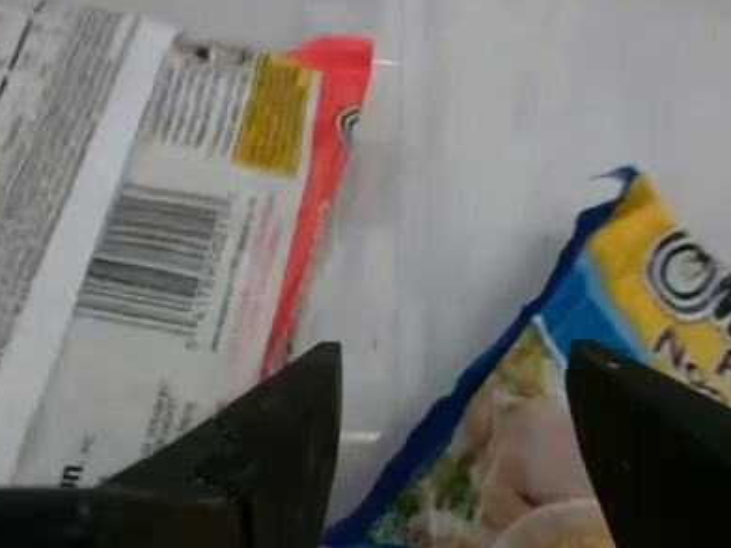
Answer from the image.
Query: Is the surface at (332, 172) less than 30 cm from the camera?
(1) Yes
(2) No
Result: 1
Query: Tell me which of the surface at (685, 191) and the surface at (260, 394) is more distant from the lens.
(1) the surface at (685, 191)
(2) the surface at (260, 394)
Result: 1
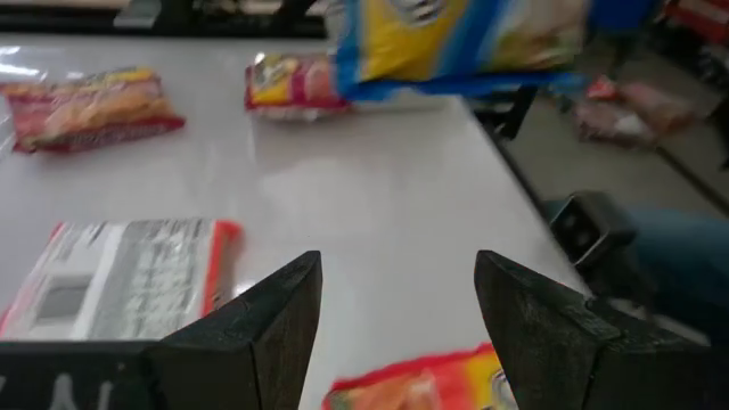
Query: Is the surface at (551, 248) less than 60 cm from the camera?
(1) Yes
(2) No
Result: 1
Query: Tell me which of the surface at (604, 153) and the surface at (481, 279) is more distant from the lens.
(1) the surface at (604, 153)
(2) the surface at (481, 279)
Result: 1
